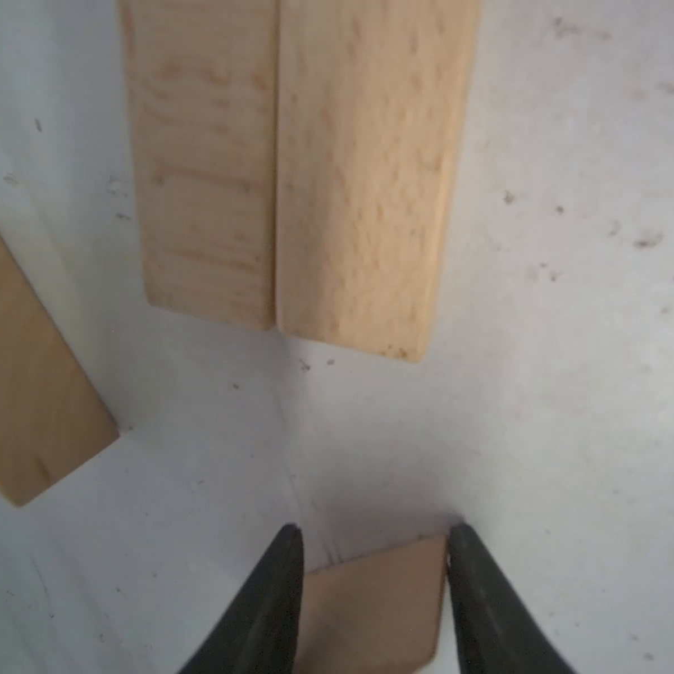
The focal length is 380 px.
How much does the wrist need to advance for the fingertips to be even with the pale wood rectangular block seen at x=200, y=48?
0.9 cm.
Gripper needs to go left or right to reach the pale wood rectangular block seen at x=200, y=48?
Left.
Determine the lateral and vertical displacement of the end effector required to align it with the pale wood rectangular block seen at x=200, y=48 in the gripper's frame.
2.8 cm left, 9.8 cm up.
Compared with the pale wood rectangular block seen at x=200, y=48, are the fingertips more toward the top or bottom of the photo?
Bottom.
